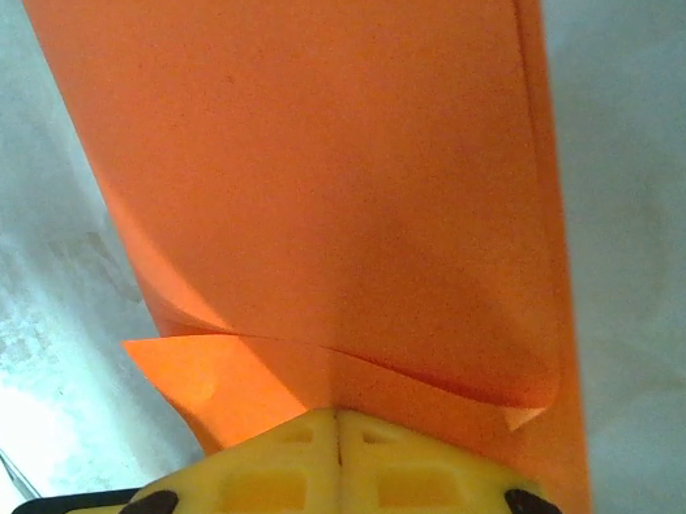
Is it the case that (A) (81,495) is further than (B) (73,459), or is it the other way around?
(B) (73,459)

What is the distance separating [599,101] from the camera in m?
0.046

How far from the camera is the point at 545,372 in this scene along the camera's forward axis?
0.200ft

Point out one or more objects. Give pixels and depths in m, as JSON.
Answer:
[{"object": "sheet", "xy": [309, 144], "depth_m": 0.071}]

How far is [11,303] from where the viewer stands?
0.244m

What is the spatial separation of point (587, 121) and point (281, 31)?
0.040 meters

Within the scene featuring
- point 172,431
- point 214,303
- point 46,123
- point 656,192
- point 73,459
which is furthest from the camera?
point 73,459

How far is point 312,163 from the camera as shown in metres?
0.072

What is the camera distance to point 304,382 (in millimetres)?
96

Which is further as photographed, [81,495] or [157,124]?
[81,495]

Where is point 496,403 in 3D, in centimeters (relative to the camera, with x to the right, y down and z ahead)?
(2.0, 1.9, 6.8)

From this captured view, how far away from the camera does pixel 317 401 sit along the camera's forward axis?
0.312ft

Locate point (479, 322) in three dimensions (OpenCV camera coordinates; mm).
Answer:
(17, 8, 65)

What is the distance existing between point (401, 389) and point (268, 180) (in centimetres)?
3.8

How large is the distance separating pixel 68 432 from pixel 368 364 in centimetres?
25.8

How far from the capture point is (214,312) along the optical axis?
4.31 inches

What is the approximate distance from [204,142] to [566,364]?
6.5 centimetres

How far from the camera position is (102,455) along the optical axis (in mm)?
241
